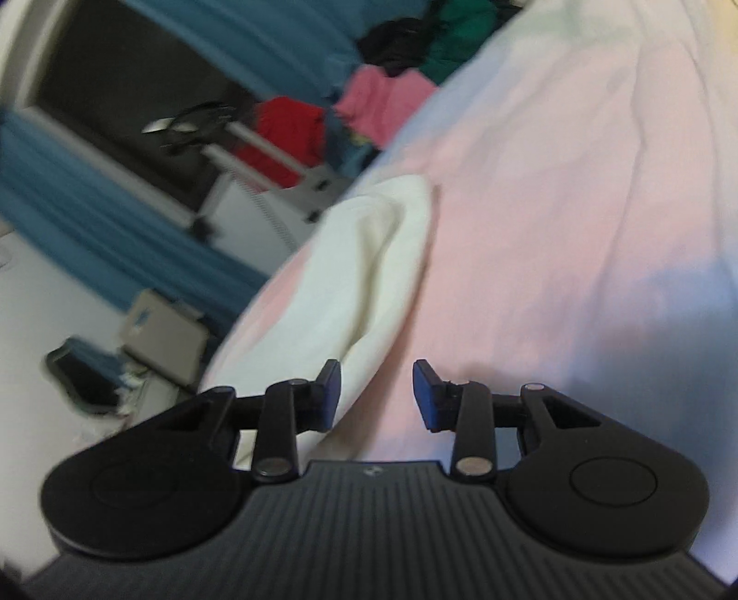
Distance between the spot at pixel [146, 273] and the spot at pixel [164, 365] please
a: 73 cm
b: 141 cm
a
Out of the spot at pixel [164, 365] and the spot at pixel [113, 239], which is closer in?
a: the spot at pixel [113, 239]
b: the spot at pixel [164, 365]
b
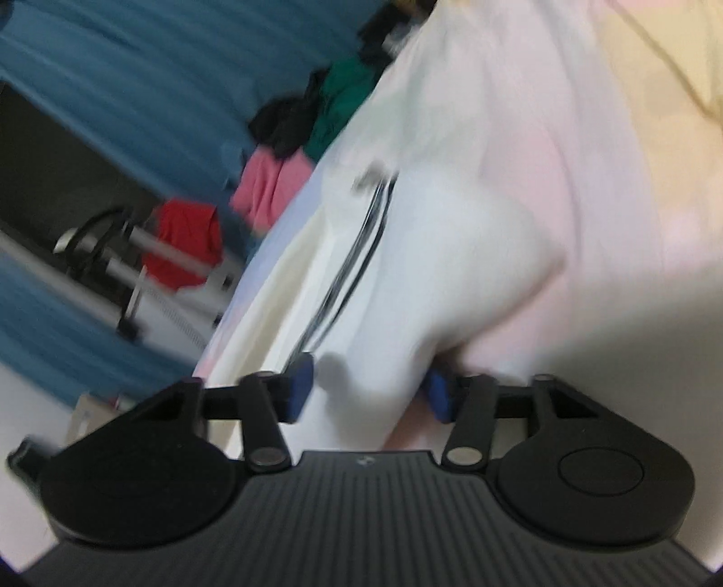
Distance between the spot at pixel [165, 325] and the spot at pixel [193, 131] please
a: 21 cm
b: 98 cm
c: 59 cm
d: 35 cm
b
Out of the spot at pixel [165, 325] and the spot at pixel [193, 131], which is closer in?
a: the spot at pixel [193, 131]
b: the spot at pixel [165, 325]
a
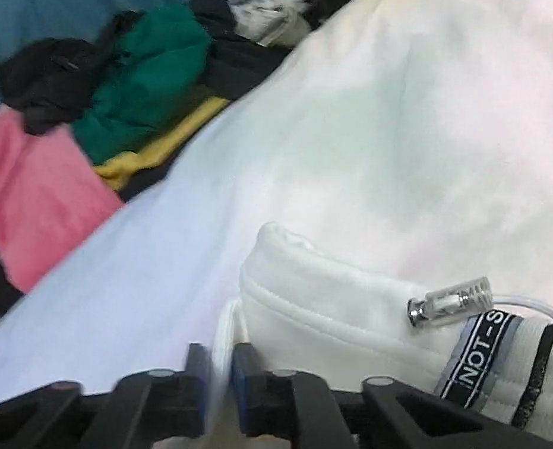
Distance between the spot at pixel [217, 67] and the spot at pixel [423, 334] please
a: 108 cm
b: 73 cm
b
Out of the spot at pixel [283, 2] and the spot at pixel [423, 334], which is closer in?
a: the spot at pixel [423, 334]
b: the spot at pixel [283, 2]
a
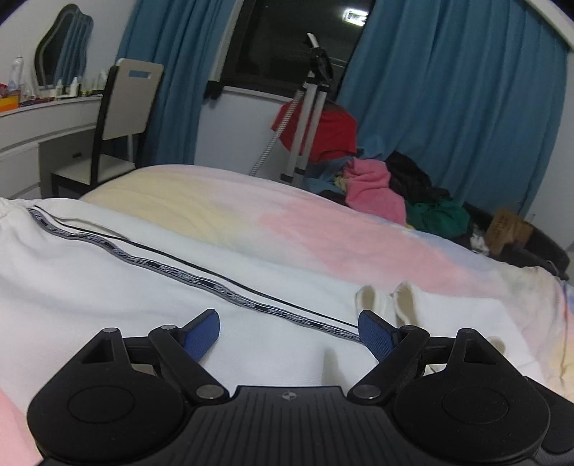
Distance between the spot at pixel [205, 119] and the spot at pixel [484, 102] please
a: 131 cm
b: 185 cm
b
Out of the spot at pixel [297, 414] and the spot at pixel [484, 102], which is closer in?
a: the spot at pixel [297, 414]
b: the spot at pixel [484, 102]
a
